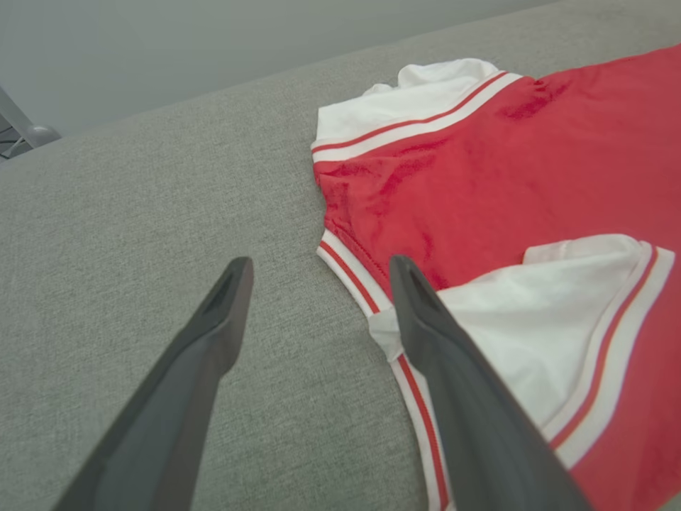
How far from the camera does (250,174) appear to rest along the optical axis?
0.217m

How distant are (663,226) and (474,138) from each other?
0.105m

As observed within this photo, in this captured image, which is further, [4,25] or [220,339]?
[4,25]

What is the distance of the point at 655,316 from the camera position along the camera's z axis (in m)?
0.160

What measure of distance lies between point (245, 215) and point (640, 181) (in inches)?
8.78

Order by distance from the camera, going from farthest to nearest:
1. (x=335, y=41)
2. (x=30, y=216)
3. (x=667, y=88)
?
(x=335, y=41), (x=667, y=88), (x=30, y=216)

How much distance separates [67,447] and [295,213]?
0.517 feet

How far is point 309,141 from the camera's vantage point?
233 millimetres

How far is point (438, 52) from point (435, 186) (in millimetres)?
164

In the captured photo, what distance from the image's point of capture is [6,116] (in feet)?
1.328

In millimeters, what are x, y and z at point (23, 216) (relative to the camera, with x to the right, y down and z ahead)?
(-217, -27, 211)

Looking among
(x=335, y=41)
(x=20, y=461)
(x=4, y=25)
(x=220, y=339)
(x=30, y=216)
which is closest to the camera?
(x=220, y=339)

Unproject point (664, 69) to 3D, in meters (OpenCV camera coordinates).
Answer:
(0.238, -0.137, 0.258)

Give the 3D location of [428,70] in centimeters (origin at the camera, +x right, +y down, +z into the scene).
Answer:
(6.2, -13.0, 24.4)

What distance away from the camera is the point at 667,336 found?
0.157 meters

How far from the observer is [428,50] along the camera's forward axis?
0.298 metres

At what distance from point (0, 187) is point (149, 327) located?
19.4 centimetres

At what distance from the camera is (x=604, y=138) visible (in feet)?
0.723

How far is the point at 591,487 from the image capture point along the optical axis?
134 mm

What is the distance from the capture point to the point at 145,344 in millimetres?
162

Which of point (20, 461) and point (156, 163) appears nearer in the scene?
point (20, 461)

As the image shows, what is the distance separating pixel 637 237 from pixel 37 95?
622 millimetres
